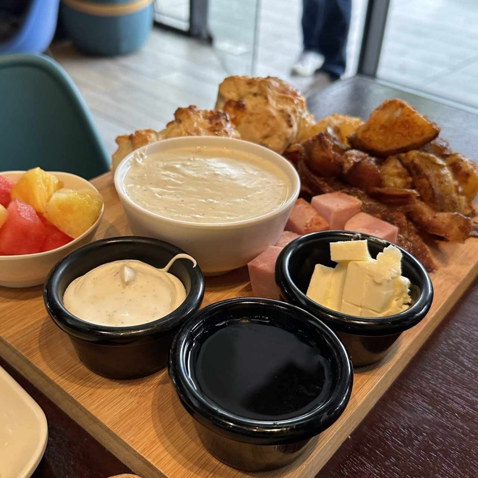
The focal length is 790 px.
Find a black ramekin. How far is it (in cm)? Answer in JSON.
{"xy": [248, 431], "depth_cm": 32.0}
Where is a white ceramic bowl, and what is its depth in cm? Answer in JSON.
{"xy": [212, 236], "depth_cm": 41.0}
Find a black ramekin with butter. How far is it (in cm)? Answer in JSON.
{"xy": [345, 325], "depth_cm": 36.8}
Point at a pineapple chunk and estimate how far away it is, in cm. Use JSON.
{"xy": [74, 210], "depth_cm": 42.2}
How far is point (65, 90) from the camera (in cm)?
60.1
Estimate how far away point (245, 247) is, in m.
0.42
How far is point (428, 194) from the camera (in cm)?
47.9
